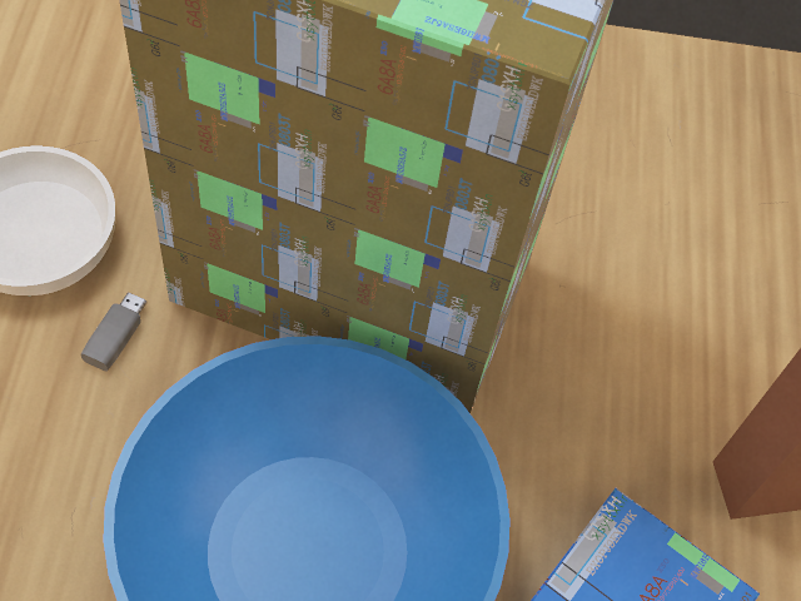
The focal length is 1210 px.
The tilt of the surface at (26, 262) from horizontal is 0°.
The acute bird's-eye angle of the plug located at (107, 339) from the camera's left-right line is 66°.
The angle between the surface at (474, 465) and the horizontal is 67°.
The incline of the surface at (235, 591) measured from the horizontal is 2°.
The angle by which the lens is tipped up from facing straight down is 31°.
